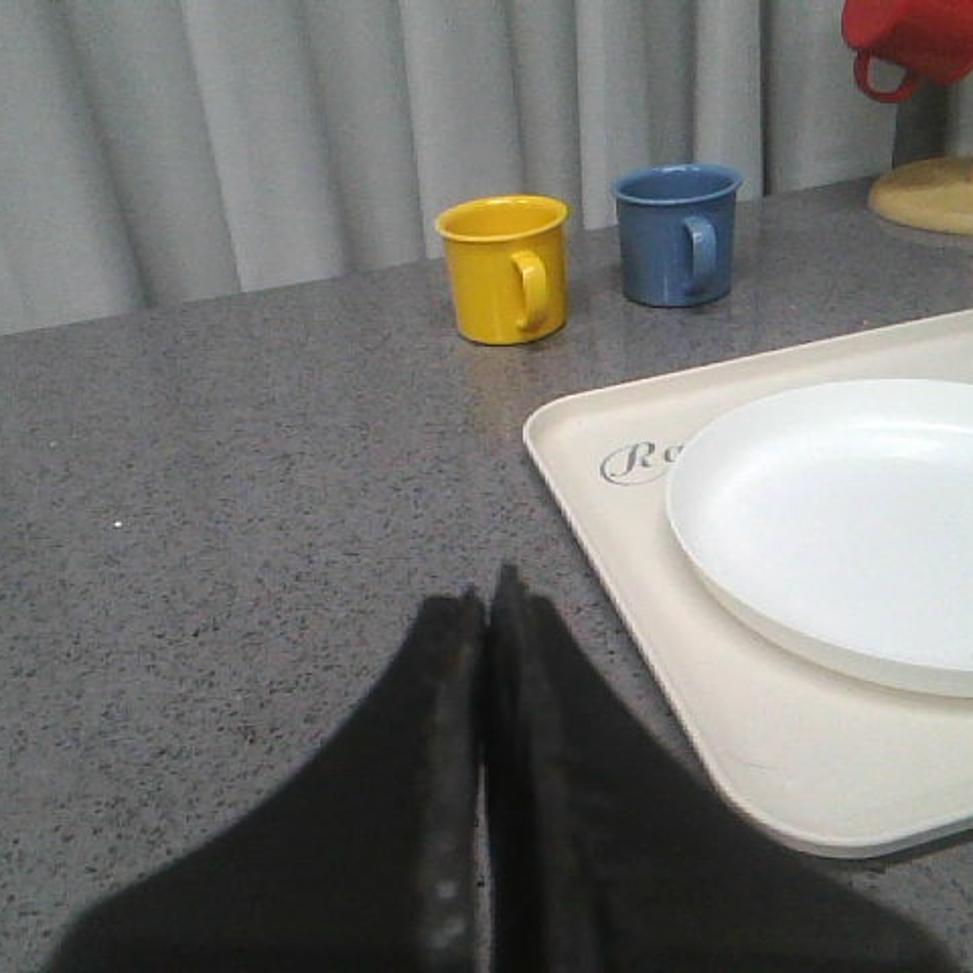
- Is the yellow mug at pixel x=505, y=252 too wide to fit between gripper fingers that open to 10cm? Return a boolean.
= false
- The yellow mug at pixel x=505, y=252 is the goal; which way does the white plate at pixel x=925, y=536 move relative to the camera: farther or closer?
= farther
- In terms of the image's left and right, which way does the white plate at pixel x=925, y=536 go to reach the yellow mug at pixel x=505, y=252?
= left
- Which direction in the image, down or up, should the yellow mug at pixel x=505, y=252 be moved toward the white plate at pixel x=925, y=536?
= down
